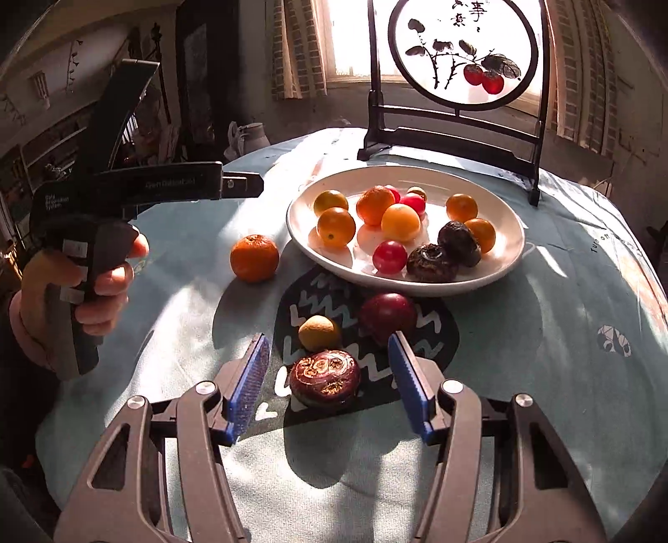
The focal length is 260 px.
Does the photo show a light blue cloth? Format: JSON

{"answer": true}

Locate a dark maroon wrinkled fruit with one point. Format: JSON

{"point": [325, 377]}

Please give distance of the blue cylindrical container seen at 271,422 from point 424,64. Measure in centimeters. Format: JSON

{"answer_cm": null}

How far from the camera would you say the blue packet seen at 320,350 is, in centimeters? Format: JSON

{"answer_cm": null}

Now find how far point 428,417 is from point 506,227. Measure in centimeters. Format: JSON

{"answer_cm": 25.3}

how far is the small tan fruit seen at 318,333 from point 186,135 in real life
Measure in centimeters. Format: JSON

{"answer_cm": 202.7}

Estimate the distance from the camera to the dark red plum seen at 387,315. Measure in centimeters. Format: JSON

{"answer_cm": 15.6}

